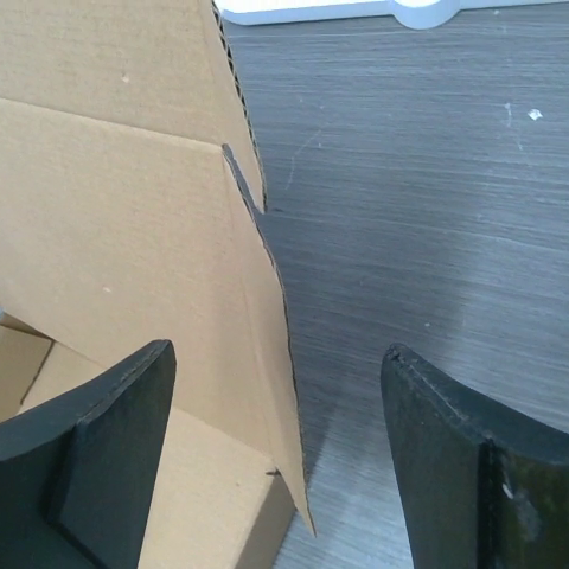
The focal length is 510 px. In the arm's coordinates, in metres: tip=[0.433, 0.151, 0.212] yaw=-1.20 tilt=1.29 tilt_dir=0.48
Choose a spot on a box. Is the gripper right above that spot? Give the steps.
Box: at (30, 142)
Where the gripper would land: (390, 432)
Error right in the image ≈ -0.111 m
Error up in the image ≈ 0.102 m
Image right, in the arm's axes = (cos(yaw), sin(yaw)) = (cos(-1.20), sin(-1.20)) = (0.362, -0.932)
Image up, in the arm's axes = (-sin(yaw), cos(yaw)) = (0.932, 0.362)
Move = error right · image right + error up · image up = -0.111 · (0.362, -0.932) + 0.102 · (0.932, 0.362) = (0.055, 0.140) m
New position = tip + move = (0.433, 0.151) + (0.055, 0.140) = (0.488, 0.291) m
Distance to move = √(0.055² + 0.140²) = 0.150 m
Lined up (within 0.02 m)? 0.150 ≥ 0.02, so no
